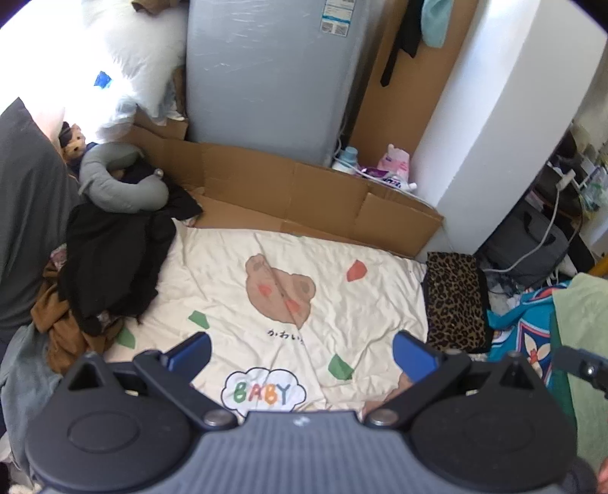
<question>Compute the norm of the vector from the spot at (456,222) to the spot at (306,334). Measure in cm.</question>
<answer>52.7 cm</answer>
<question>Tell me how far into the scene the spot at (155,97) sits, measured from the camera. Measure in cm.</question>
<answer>53.9 cm</answer>
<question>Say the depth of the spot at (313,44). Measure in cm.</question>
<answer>51.4 cm</answer>
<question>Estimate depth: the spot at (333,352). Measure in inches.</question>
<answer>24.5 in</answer>
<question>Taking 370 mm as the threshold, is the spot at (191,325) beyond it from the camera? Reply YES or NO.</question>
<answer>YES</answer>
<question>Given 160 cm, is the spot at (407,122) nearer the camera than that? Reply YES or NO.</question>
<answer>YES</answer>
